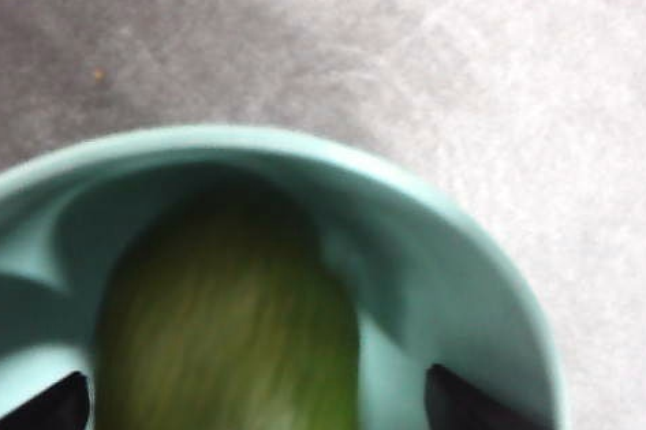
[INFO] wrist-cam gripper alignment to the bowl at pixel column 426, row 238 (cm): right: 3 / up: 3
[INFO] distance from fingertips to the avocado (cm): 3
